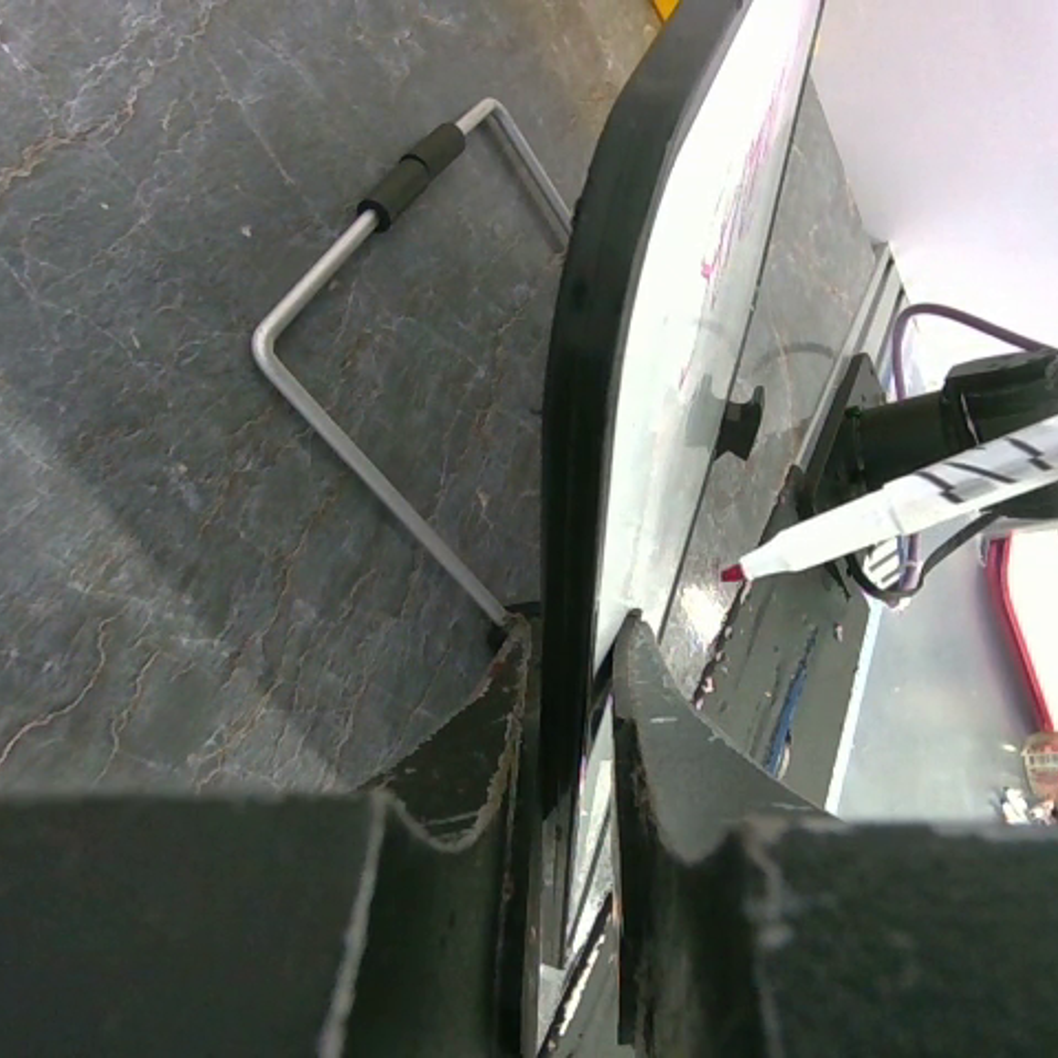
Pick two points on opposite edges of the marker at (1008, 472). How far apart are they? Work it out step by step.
Real span: about 1.0 cm
Edges: (995, 438), (1016, 494)
Span in pixels = sqrt((1016 - 995)^2 + (494 - 438)^2) = 60 px
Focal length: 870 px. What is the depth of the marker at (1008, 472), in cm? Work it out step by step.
Depth = focal length * real span / span in pixels = 870 * 1.0 / 60 = 14.5 cm
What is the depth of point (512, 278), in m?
0.292
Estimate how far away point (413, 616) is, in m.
0.229
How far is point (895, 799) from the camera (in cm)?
51.1
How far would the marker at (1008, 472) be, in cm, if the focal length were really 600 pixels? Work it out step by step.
Depth = focal length * real span / span in pixels = 600 * 1.0 / 60 = 10.0 cm
